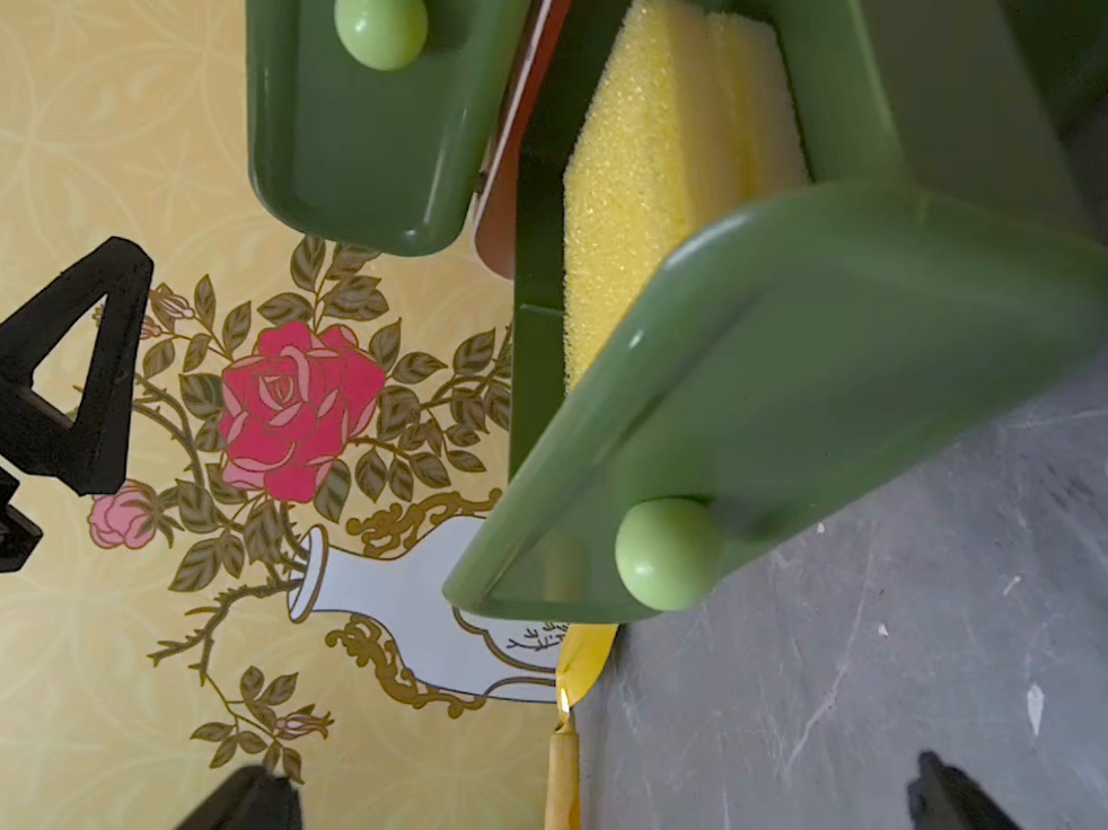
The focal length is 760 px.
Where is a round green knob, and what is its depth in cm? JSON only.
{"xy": [379, 8], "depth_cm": 19.6}
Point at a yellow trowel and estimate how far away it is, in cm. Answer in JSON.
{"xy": [582, 656], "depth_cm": 45.0}
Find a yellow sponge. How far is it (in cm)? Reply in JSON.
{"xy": [687, 139], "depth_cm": 18.6}
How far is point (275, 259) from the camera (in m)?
0.57
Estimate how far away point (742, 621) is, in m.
0.33
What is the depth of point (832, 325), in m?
0.11
